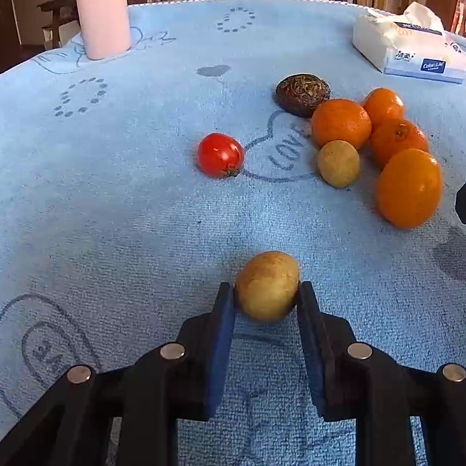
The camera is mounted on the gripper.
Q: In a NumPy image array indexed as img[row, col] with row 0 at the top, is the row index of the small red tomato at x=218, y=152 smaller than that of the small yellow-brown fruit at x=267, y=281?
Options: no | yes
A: yes
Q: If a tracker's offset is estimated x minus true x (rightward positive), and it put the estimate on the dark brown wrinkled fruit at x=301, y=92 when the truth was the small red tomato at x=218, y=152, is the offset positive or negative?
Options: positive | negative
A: positive
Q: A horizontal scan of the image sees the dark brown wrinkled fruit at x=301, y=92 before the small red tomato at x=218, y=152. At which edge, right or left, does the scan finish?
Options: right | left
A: left
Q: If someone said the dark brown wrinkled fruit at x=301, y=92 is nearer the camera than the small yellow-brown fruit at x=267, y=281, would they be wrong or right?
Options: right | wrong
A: wrong
